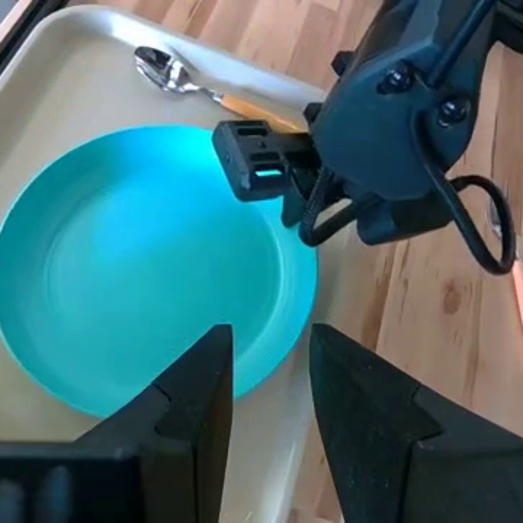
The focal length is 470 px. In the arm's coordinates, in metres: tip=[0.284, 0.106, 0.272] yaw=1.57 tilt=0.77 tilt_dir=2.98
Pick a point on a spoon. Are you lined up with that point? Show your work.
Spoon: pixel (185, 83)
Spot straight below the gripper: (193, 434)
Error right in the image ≈ -0.021 m
Error up in the image ≈ 0.334 m
Image right, in the arm's axes = (cos(yaw), sin(yaw)) = (cos(1.57), sin(1.57)) = (0.001, 1.000)
Image up, in the arm's axes = (-sin(yaw), cos(yaw)) = (-1.000, 0.001)
Move = error right × image right + error up × image up = -0.021 × (0.001, 1.000) + 0.334 × (-1.000, 0.001) = (-0.334, -0.021) m
Target = tip + move = (0.284, 0.106) + (-0.334, -0.021) = (-0.050, 0.085) m
Distance to move = √((-0.334)² + (-0.021)²) = 0.335 m
Lined up (within 0.02 m)? 0.335 ≥ 0.02, so no
